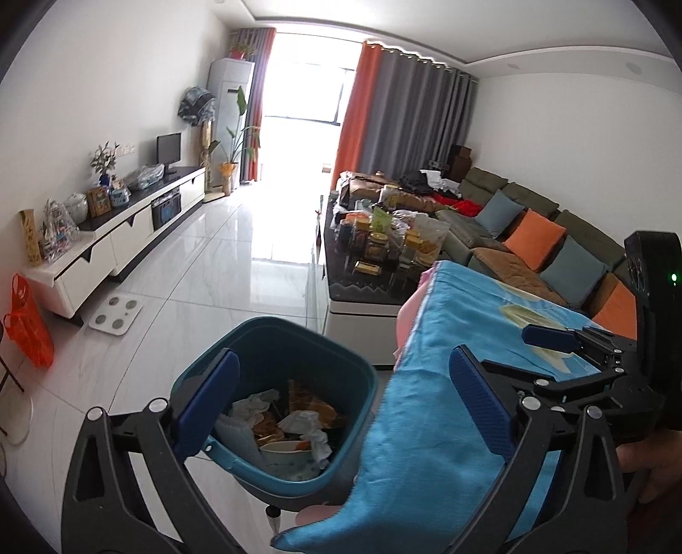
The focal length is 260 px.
Input: Distance of the point at column 313, row 90 from the lens? Roughly is fine. Don't use digits.
Output: three hundred centimetres
Input: Distance of the point at column 288, row 68 from the lens? Roughly is fine. Don't use digits.
Output: two hundred seventy-eight centimetres
Input: Distance of the point at column 441, row 153 from the lens? Roughly is fine. Don't use digits.
Output: three hundred forty-three centimetres
Input: Distance of the point at column 420, row 266 from the lens? Roughly is fine. Don't use digits.
Output: one hundred eleven centimetres
Input: Distance of the point at column 348, row 116 from the lens? Roughly is fine. Don't use digits.
Output: three hundred thirteen centimetres
Input: Distance of the point at column 417, row 116 from the lens? Roughly is fine. Don't use digits.
Output: three hundred fourteen centimetres
Input: the depth at the point at column 521, row 260? Roughly is fine. Don't use digits.
Output: one hundred sixty-four centimetres
Input: What is the distance between the point at column 288, row 68 and the point at column 521, row 260, measured point to point? Roughly is fine. Don't use digits.
Output: three hundred seventy-one centimetres
